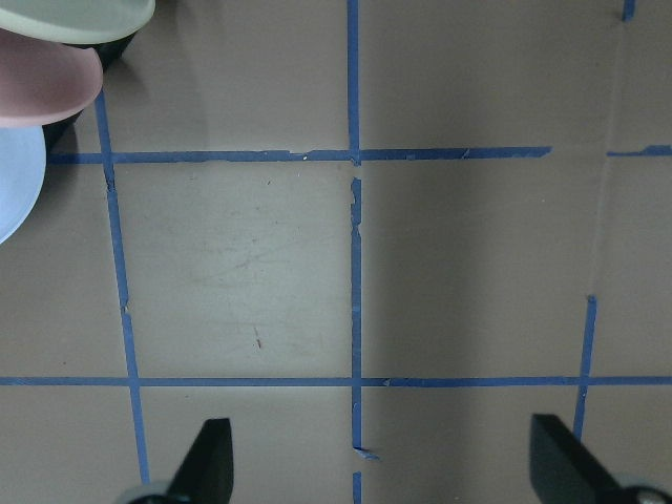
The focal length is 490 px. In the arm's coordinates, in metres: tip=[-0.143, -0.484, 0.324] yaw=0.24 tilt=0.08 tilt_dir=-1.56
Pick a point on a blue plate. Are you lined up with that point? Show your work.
Blue plate: at (16, 184)
Spot straight below the gripper: (359, 247)
Gap right in the image ~ -0.315 m
Gap up in the image ~ 0.071 m
Image right, in the arm's axes = (cos(yaw), sin(yaw)) = (cos(0.24), sin(0.24)) = (0.971, 0.238)
Image up, in the arm's axes = (-sin(yaw), cos(yaw)) = (-0.238, 0.971)
Move = gap right * image right + gap up * image up = -0.315 * (0.971, 0.238) + 0.071 * (-0.238, 0.971) = (-0.323, -0.006) m
Target = tip + move = (-0.143, -0.484) + (-0.323, -0.006) = (-0.466, -0.490) m
Distance to move = sqrt((-0.323)**2 + (-0.006)**2) = 0.323 m
Lined up (within 0.02 m)? 0.323 >= 0.02, so no
